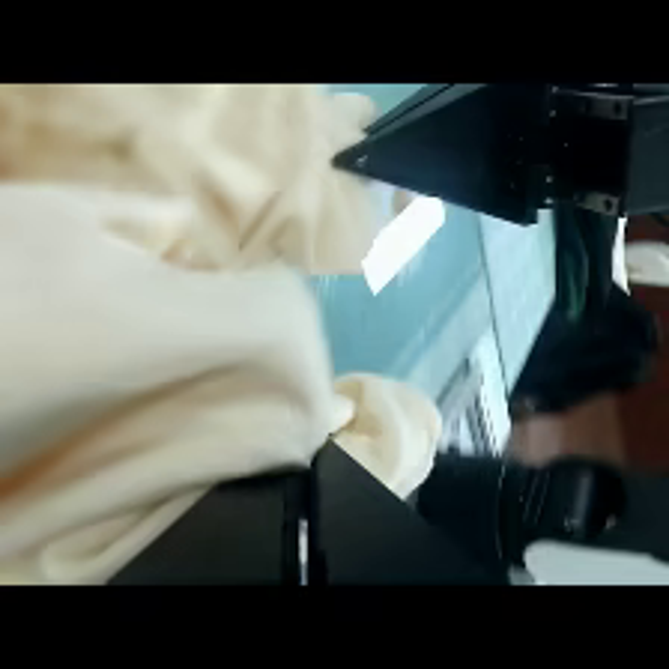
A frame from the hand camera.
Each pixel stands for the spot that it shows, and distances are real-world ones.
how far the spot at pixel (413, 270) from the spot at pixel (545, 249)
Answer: 43.1 cm
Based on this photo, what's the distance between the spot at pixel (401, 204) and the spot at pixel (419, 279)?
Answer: 6.7 cm
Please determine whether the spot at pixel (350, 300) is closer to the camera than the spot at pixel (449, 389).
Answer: yes
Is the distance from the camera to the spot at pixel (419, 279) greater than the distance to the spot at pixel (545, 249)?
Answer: no
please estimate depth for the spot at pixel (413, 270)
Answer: 62.1 cm
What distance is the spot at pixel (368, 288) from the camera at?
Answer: 55.3 cm
